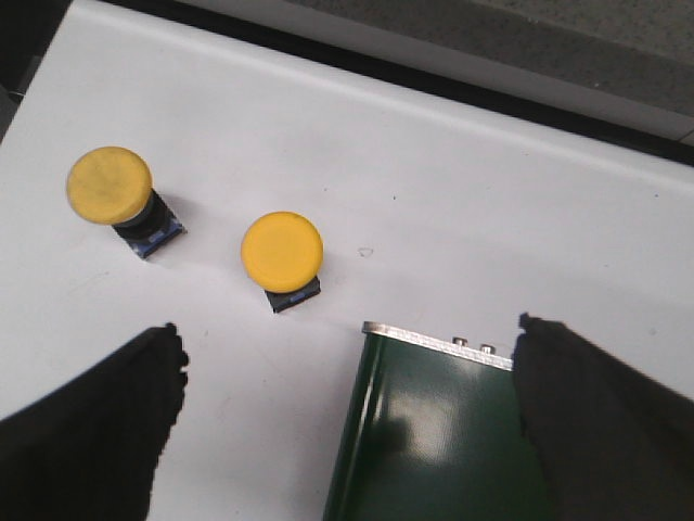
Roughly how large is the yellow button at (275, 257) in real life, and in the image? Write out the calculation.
True size ≈ 3.7 cm
Edge pixels: (254, 280), (310, 223)
Size in pixels = √((310 - 254)² + (280 - 223)²) = 80 px
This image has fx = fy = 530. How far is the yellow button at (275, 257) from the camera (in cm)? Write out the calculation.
Depth = focal length × true size / size in pixels = 530 × 3.7 / 80 = 24.5 cm
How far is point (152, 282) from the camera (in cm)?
31.1
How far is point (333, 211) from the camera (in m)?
0.330
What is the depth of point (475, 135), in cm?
35.3
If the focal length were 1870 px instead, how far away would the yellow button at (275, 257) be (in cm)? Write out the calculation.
Depth = focal length × true size / size in pixels = 1870 × 3.7 / 80 = 86.5 cm
